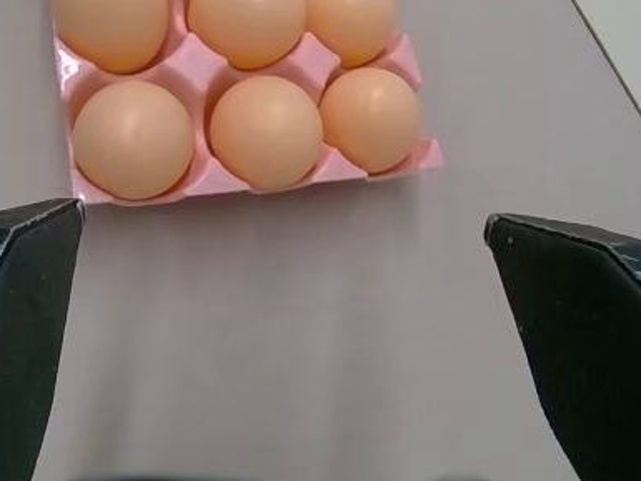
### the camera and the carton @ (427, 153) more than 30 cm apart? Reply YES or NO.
NO.

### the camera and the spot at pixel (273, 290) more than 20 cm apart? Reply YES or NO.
YES.

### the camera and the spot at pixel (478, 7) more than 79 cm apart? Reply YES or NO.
NO.

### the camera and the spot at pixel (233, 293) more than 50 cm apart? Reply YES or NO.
NO.

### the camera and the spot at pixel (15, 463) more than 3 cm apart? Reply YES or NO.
YES.

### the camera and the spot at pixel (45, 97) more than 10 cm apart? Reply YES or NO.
YES.

